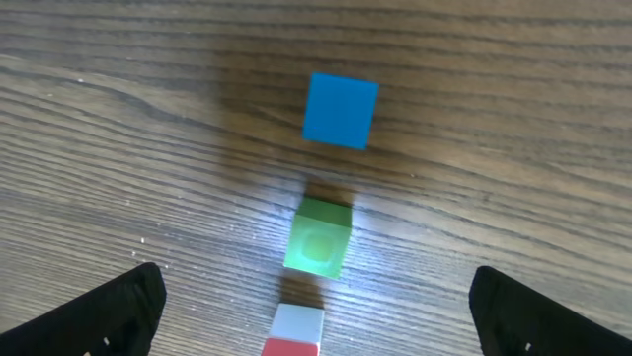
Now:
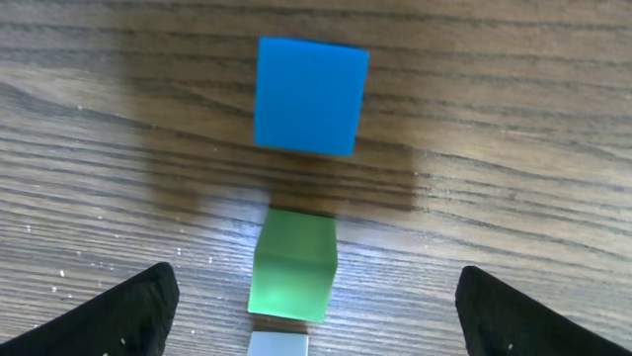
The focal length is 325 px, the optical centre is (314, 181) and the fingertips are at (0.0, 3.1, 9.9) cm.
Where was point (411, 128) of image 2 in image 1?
[408, 141]
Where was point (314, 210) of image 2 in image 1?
[336, 200]
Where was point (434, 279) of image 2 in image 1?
[428, 265]
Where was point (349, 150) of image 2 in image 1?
[363, 144]
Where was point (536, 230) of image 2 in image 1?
[507, 227]
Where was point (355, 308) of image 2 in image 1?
[363, 287]
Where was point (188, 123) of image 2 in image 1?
[253, 130]
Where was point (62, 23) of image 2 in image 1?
[185, 62]
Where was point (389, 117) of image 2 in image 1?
[393, 133]
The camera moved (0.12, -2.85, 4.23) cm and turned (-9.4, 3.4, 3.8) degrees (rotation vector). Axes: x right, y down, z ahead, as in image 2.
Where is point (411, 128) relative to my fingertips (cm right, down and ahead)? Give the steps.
Same point in image 1: (408, 141)
Lens distortion: small
Without the rotation = (408, 141) rotated by (9.4, -3.4, -3.8) degrees = (386, 81)
Parallax in y = 81 - 128 = -47 px
Pixels from centre = 81 - 181 = -100 px
Depth = (focal length * move down - pixels from centre * move ahead) / parallax = (325 * (-2.85) - (-100) * 4.23) / (-47) = (-926.25 - (-423)) / (-47) = -503.25 / (-47) = 10.7 cm
Right of the camera = (x - centre x) * depth / focal length = (411 - 314) * 10.7 / 325 = 3.2 cm
Down from the camera = (y - centre y) * depth / focal length = (128 - 181) * 10.7 / 325 = -1.7 cm
From the fingertips = (right, down, depth) - fingertips = (3.2, -1.7, 10.7) - (0.0, 3.1, 9.9) = (3.2, -4.8, 0.8) cm
Between the fingers? no
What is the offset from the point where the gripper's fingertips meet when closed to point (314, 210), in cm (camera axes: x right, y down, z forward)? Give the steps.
Same point in image 1: (336, 200)
Lens distortion: small
Without the rotation = (336, 200) rotated by (9.4, -3.4, -3.8) degrees = (316, 146)
Parallax in y = 146 - 210 = -64 px
Pixels from centre = 146 - 181 = -35 px
Depth = (focal length * move down - pixels from centre * move ahead) / parallax = (325 * (-2.85) - (-35) * 4.23) / (-64) = (-926.25 - (-148.05)) / (-64) = -778.2 / (-64) = 12.2 cm
Right of the camera = (x - centre x) * depth / focal length = (314 - 314) * 12.2 / 325 = 0.0 cm
Down from the camera = (y - centre y) * depth / focal length = (210 - 181) * 12.2 / 325 = 1.1 cm
From the fingertips = (right, down, depth) - fingertips = (0.0, 1.1, 12.2) - (0.0, 3.1, 9.9) = (0.0, -2.0, 2.3) cm
Between the fingers? no
